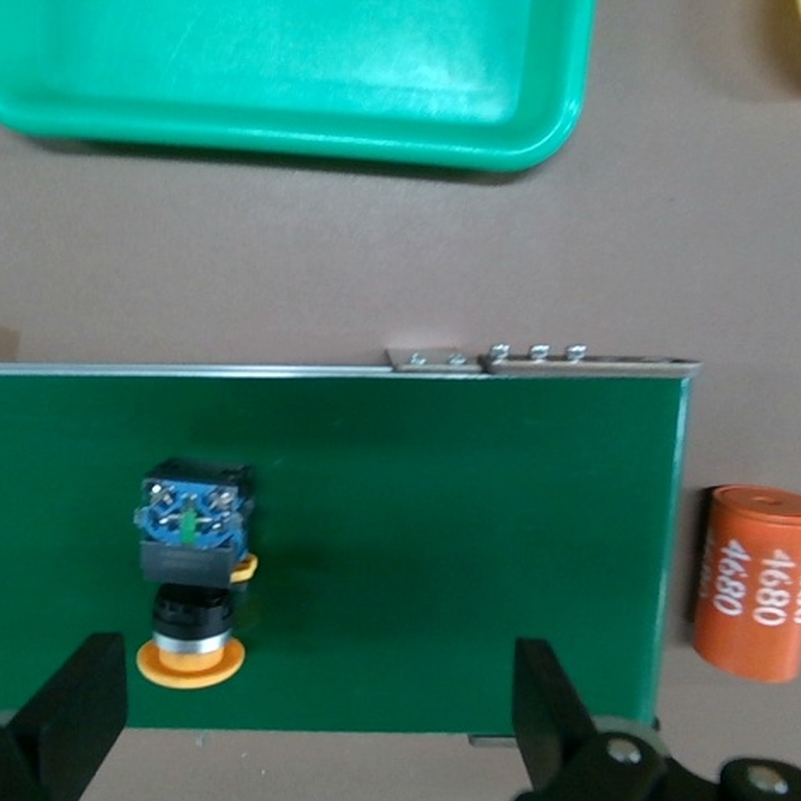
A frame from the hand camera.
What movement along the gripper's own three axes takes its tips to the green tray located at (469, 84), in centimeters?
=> right 5.6cm / up 18.7cm / forward 14.4cm
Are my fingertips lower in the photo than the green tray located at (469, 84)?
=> yes
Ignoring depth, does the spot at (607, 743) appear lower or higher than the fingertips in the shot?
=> lower
